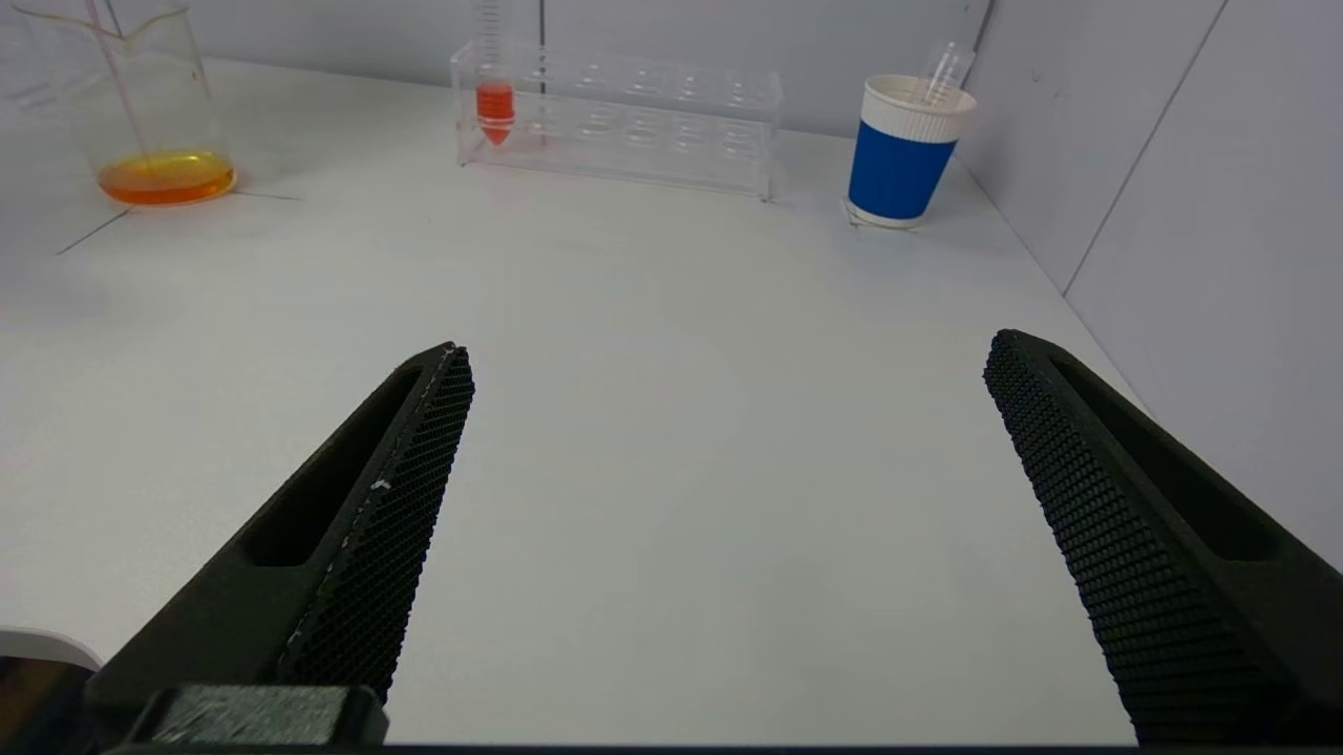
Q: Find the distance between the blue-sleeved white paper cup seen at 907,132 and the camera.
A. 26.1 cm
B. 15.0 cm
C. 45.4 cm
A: C
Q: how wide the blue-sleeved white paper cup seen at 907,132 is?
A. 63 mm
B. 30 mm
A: A
